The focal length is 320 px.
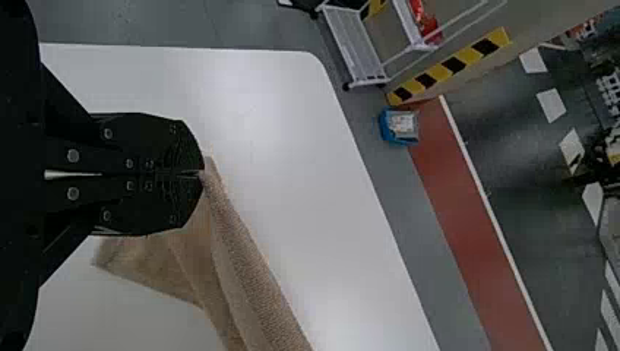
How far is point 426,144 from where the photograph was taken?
98.07 inches

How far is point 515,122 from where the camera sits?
13.874ft

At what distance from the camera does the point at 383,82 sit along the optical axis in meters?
2.219

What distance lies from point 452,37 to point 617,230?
6.877 meters

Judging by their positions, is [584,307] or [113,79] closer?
[113,79]

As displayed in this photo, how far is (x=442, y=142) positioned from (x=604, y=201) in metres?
6.230

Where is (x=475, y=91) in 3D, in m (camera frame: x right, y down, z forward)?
(1.899, -0.949, 3.605)

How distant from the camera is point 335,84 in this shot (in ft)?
6.513

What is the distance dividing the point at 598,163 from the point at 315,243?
946.3cm

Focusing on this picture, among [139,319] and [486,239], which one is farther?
[486,239]

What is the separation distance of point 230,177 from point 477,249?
8.565 feet

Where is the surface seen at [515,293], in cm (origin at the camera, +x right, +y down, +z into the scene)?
(177.4, 103.0, 271.0)

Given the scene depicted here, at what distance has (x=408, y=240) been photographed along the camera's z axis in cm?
197.5

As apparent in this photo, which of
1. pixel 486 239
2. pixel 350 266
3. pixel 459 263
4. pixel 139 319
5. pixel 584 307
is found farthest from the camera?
pixel 584 307

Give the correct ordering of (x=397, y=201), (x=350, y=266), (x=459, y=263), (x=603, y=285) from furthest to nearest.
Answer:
(x=603, y=285)
(x=459, y=263)
(x=397, y=201)
(x=350, y=266)

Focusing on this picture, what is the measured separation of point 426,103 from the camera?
8.875 ft

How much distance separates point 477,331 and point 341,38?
2.177 meters

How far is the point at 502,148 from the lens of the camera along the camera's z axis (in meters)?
3.591

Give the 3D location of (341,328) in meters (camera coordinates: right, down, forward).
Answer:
(0.045, 0.222, 0.454)

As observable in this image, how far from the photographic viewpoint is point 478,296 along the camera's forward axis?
2306 mm

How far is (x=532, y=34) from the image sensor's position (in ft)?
6.094

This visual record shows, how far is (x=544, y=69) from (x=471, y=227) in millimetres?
6258

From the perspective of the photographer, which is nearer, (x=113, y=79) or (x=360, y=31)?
(x=113, y=79)
